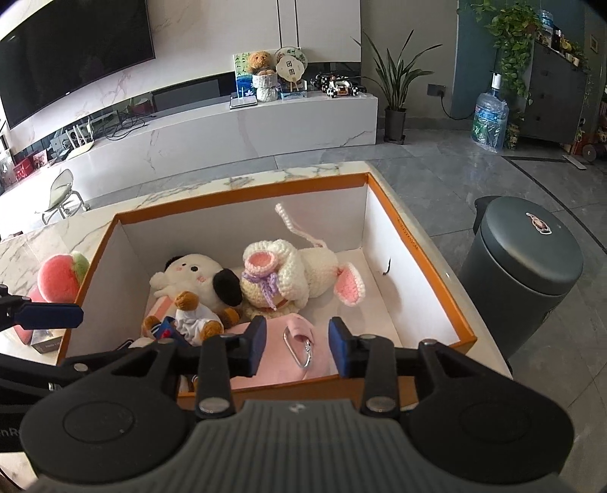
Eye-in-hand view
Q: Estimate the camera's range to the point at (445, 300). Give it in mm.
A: 179 millimetres.
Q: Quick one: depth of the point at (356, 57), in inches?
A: 56.1 inches.
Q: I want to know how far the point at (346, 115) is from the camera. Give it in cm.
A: 145.6 centimetres.
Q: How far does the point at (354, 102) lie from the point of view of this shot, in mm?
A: 1406 millimetres.
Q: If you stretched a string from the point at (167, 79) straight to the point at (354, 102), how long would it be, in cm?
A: 110.0 centimetres.
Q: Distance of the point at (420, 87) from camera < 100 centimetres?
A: Nope.
